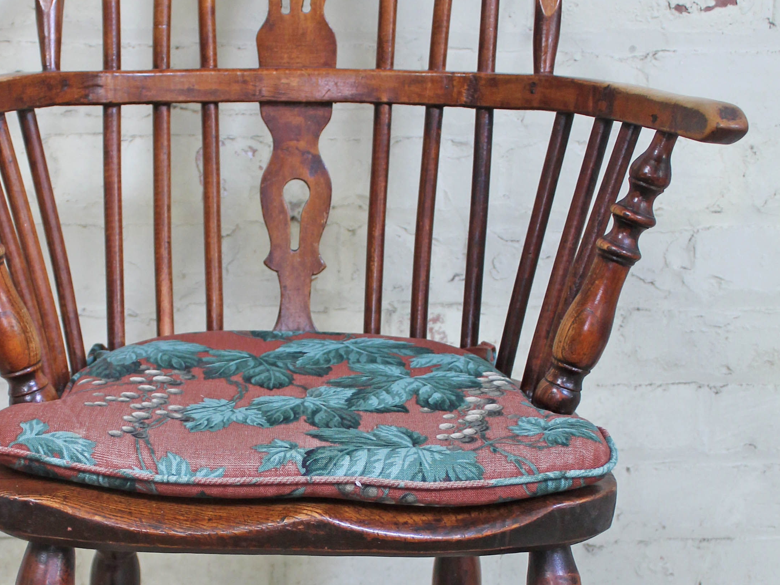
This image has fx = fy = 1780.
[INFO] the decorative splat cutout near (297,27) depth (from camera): 4.7 ft.
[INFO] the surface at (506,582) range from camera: 5.6 ft.
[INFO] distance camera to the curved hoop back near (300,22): 4.7 ft.
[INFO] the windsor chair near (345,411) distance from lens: 3.9 ft.
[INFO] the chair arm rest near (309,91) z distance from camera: 4.7 ft.
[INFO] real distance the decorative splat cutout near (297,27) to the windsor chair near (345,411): 1.3 ft.
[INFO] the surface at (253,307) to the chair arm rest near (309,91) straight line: 0.9 ft.
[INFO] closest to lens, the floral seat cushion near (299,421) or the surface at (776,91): The floral seat cushion near (299,421).
